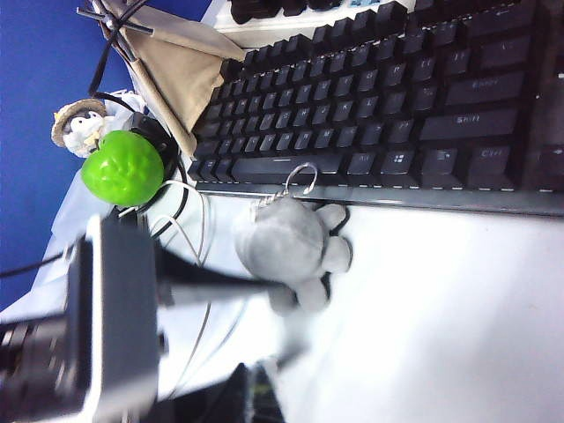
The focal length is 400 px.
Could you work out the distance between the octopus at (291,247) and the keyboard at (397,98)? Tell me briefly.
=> Somewhere around 4.2in.
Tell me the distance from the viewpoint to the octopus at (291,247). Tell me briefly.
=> Looks like 9.3in.
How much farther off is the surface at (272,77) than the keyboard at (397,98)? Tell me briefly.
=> Around 3.7in deeper.
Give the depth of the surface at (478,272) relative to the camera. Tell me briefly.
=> Roughly 8.1in.
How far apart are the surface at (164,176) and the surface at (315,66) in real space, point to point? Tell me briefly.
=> Around 9.2in, point to point.
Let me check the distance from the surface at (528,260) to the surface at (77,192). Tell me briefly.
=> Roughly 19.0in.
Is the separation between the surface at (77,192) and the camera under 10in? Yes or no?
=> No
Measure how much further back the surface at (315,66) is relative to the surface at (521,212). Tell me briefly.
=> Something like 4.2in.
